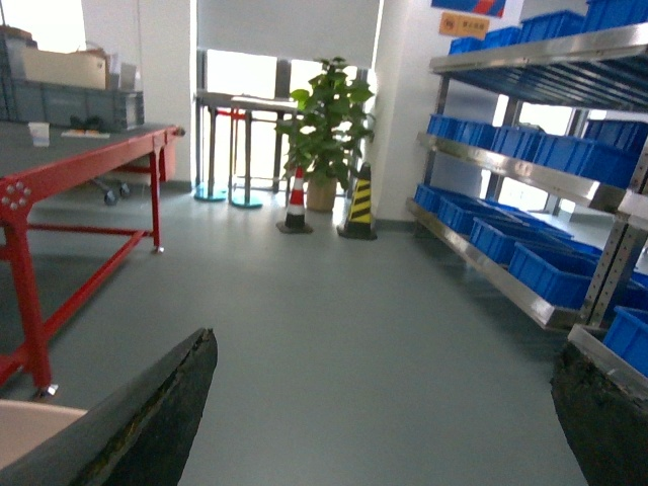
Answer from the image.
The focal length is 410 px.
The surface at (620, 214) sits 1.53 m from the camera.
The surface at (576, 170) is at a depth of 1.74 m.
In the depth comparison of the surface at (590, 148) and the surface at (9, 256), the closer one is the surface at (9, 256).
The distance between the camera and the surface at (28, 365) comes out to 1.45 m.
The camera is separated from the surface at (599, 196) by 1.61 m.
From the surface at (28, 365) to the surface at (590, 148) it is 2.33 m.
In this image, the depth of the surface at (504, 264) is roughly 2.27 m.
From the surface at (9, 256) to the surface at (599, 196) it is 2.13 m.
